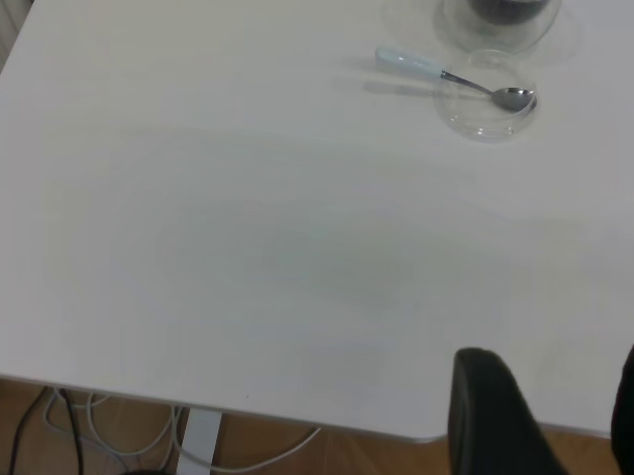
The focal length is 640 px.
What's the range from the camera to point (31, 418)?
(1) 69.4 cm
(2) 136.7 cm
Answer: 2
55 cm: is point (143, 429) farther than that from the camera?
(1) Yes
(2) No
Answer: 1
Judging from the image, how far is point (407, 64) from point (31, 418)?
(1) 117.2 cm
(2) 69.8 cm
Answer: 1
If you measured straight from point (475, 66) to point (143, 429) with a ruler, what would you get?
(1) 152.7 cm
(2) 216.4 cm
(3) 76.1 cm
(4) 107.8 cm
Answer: 4
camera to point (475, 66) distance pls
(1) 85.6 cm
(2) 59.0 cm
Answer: 2
